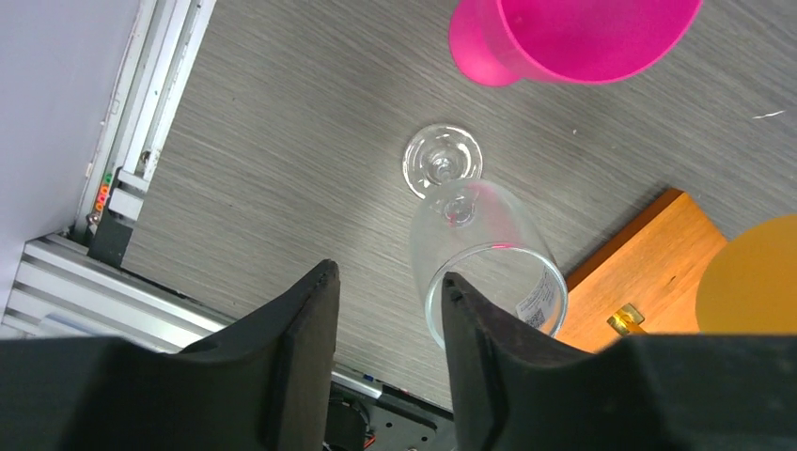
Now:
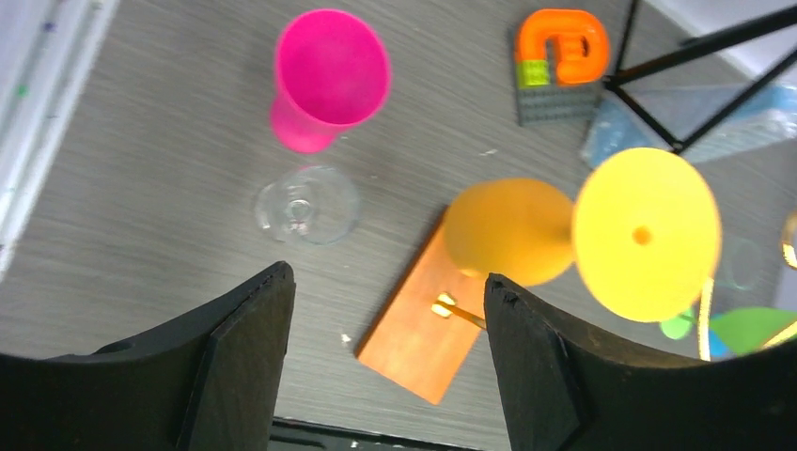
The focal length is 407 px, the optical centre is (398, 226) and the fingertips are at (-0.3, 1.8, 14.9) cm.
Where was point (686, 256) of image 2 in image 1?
out of view
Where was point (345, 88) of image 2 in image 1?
[582, 1]
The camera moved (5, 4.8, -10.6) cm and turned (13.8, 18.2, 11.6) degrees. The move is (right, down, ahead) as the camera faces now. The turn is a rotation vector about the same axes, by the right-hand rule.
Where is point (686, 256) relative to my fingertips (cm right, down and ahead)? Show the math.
Match in image 1: out of view, so can't triangulate
Depth by eye ≈ 17.8 cm
Right of the camera ≈ 12.8 cm
Down from the camera ≈ 1.3 cm
Offset = (right, down, depth) − fingertips = (12.8, 1.3, 17.8) − (-0.3, 1.8, 14.9) = (13.1, -0.5, 2.9) cm
Would closing now pinch that exact spot? no
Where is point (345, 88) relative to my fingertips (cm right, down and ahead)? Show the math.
Match in image 1: (582, 1)
Lens distortion: small
Without the rotation = (582, 1) rotated by (-13.8, -18.2, -11.6) degrees = (401, 111)
Parallax in x = 401 − 345 = 56 px
Pixels from centre = 401 − 398 = 3 px
Depth = (focal length × move right − pixels from centre × move ahead) / parallax = (407 × 5 − 3 × (-10.6)) / 56 = (2035 − (-31.8)) / 56 = 2066.8 / 56 = 36.9 cm
Right of the camera = (x − centre x) × depth / focal length = (345 − 398) × 36.9 / 407 = -4.8 cm
Down from the camera = (y − centre y) × depth / focal length = (88 − 226) × 36.9 / 407 = -12.5 cm
Offset = (right, down, depth) − fingertips = (-4.8, -12.5, 36.9) − (-0.3, 1.8, 14.9) = (-4.5, -14.3, 22.0) cm
Would closing now pinch that exact spot? no
